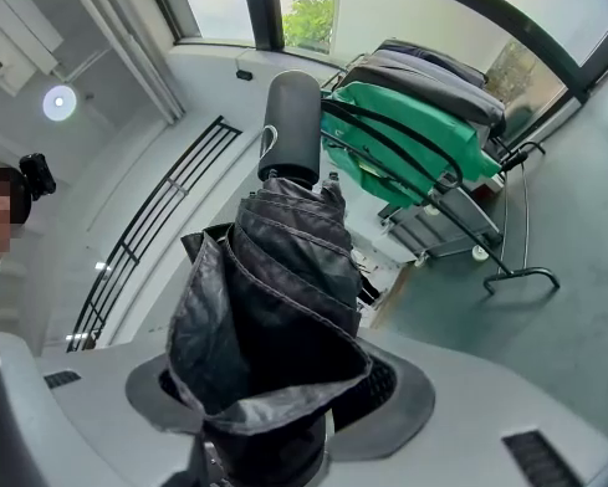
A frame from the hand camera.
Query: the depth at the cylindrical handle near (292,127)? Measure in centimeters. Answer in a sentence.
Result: From where the picture was taken, the cylindrical handle near (292,127) is about 9.9 cm away.
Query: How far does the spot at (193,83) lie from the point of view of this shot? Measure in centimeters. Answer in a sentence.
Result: The estimated depth of the spot at (193,83) from the camera is 206.2 cm.
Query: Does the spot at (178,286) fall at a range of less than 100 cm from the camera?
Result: no
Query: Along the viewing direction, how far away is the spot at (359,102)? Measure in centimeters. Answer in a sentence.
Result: From where the picture was taken, the spot at (359,102) is about 70.1 cm away.
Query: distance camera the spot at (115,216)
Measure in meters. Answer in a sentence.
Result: Relative to the camera, the spot at (115,216) sits at a depth of 2.335 m.
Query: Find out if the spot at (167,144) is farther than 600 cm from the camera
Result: no
